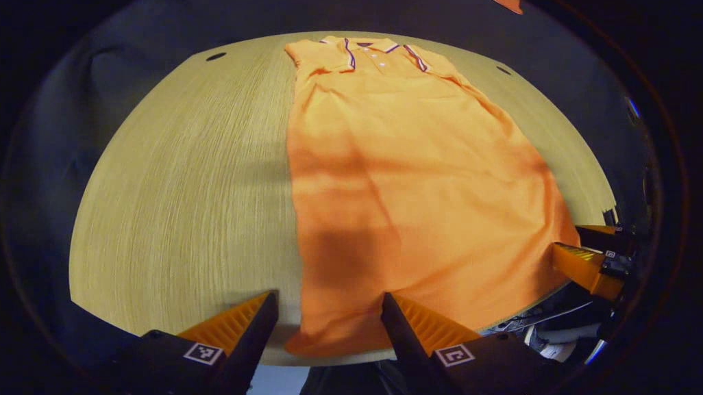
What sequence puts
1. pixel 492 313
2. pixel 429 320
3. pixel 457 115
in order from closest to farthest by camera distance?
pixel 429 320 → pixel 492 313 → pixel 457 115

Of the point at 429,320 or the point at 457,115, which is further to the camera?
the point at 457,115

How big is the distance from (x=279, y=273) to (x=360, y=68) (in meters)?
0.344

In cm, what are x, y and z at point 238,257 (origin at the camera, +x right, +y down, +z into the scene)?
(-8.6, 5.2, 14.6)

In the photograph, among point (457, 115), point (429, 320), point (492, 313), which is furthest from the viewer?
point (457, 115)

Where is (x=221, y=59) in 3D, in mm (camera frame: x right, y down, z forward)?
(-292, -385, 354)

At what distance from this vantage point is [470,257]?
150 mm

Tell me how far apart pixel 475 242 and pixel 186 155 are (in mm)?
307

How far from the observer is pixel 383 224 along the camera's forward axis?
0.524 feet

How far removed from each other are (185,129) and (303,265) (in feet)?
0.839

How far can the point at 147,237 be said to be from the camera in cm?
14.1

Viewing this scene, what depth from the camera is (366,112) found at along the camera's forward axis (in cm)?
22.8

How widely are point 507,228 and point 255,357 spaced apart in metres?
0.222

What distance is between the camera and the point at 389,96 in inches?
9.89

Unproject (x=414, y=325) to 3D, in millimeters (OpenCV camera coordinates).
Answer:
(36, 77, 96)

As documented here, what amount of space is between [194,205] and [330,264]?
140mm

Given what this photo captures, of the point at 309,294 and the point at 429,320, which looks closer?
the point at 429,320

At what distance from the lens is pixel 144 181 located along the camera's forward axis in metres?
0.172

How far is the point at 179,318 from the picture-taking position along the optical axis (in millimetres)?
111

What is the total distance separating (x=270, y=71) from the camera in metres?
0.299

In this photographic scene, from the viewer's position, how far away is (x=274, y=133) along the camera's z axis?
0.706 feet

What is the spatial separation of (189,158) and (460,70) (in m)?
0.541

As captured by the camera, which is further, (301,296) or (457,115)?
(457,115)
